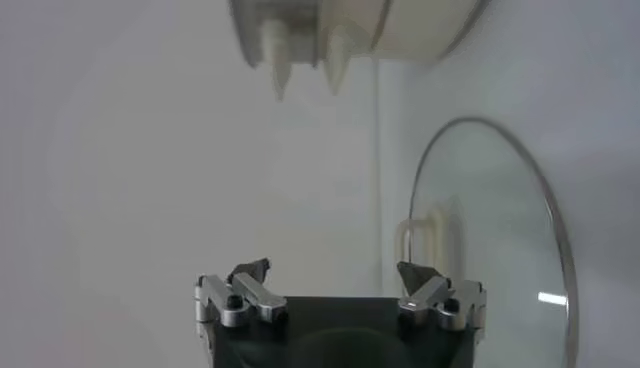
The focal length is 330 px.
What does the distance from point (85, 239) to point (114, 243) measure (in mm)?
56

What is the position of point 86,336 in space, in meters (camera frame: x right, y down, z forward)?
(-0.457, 0.293, 0.633)

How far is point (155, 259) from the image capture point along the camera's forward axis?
641 mm

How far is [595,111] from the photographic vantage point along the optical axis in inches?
7.70

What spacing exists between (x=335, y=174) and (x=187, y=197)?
0.295m

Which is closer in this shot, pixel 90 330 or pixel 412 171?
pixel 412 171

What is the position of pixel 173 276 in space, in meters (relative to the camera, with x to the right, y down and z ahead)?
(-0.290, 0.178, 0.642)

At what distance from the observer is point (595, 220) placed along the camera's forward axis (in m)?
0.200

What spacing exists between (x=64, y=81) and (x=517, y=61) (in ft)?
2.499

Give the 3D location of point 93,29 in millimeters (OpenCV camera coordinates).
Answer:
(-446, -305, 637)

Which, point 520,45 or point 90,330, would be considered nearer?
point 520,45

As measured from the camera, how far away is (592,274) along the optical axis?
0.204 metres

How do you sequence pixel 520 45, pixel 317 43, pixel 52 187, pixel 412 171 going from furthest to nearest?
1. pixel 52 187
2. pixel 412 171
3. pixel 317 43
4. pixel 520 45

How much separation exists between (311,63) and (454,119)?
0.539ft

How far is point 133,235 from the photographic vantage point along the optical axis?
639mm

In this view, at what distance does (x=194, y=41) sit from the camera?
0.650 m

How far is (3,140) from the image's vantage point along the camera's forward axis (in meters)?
0.626

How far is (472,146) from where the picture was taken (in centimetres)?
32.3

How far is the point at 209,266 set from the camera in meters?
0.645

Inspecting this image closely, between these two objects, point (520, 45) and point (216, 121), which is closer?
point (520, 45)

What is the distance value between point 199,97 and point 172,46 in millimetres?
114

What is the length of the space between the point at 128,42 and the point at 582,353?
80.0cm

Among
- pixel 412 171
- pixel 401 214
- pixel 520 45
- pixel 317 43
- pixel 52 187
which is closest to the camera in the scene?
pixel 520 45
